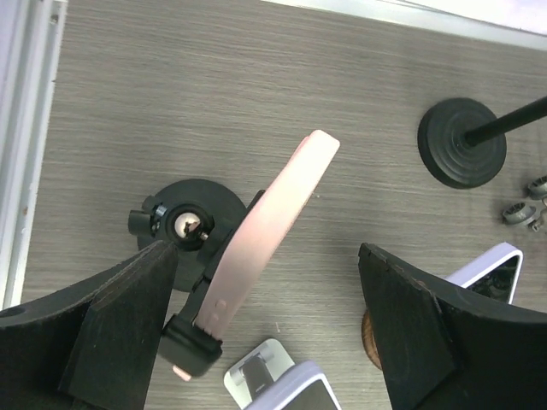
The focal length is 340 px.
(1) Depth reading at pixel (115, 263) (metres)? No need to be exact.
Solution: 0.32 meters
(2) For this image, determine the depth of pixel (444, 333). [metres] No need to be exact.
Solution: 0.08 meters
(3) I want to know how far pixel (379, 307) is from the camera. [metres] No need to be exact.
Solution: 0.12 meters
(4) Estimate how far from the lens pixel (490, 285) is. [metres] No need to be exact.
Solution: 0.22 meters
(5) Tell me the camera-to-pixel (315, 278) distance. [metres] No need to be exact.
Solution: 0.36 meters
